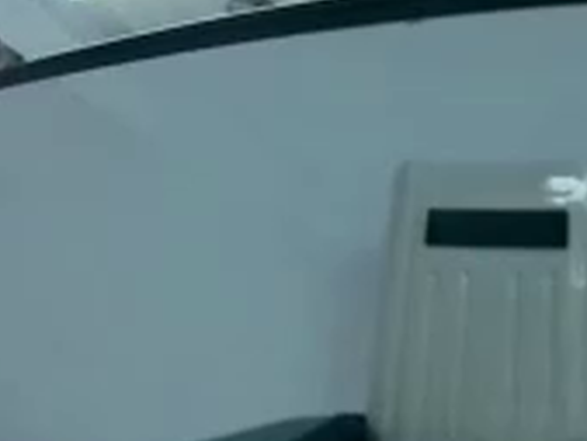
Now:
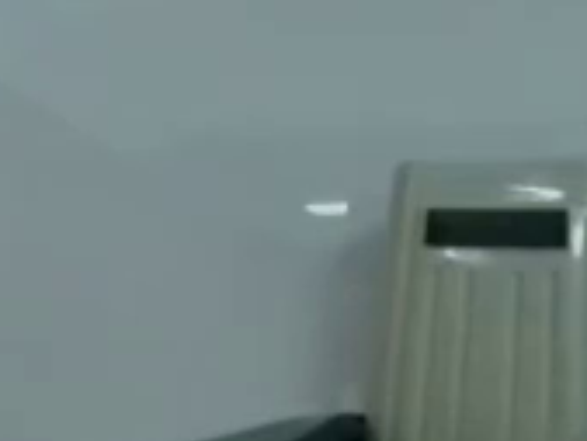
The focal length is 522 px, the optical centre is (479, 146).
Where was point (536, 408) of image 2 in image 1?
moved
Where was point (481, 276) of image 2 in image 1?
moved
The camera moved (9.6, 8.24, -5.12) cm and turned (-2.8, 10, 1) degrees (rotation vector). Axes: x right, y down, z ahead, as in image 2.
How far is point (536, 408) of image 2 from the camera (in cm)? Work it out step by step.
Same point in image 1: it moved, so can't triangulate
Depth by eye ~ 10.0 cm
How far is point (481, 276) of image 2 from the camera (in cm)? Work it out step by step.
Same point in image 1: it moved, so can't triangulate
Depth by eye ~ 10.8 cm
